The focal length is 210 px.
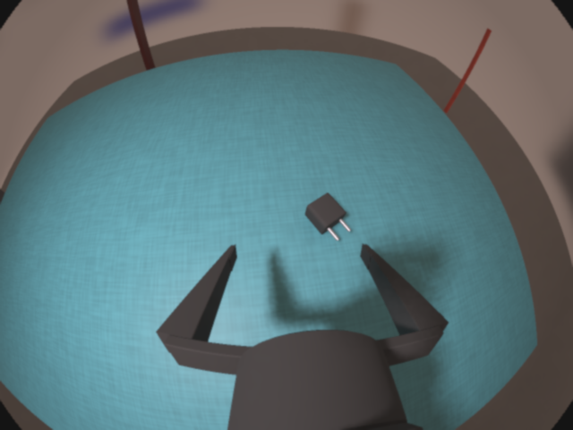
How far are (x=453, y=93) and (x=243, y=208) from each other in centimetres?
278.9

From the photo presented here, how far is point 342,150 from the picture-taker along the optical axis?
31.6cm

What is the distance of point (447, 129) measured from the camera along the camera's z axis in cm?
39.2

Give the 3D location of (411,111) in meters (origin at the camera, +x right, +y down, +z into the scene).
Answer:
(0.298, -0.247, 0.403)

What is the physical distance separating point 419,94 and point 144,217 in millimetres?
714

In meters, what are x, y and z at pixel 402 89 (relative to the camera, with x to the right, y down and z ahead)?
(0.326, -0.353, 0.460)

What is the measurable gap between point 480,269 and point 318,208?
291 mm

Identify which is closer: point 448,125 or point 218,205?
point 218,205

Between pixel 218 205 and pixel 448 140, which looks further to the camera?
pixel 448 140

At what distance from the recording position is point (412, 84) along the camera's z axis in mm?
492

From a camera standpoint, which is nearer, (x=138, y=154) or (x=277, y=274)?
(x=277, y=274)

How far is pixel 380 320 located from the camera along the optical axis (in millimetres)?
202

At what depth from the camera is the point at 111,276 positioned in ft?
0.662

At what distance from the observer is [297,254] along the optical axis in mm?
235

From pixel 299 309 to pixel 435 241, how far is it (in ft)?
0.702

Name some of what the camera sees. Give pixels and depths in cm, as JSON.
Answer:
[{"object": "charger", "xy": [326, 214], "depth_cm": 23.2}]

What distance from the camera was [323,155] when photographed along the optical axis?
1.007 feet

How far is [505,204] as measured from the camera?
50.31 inches
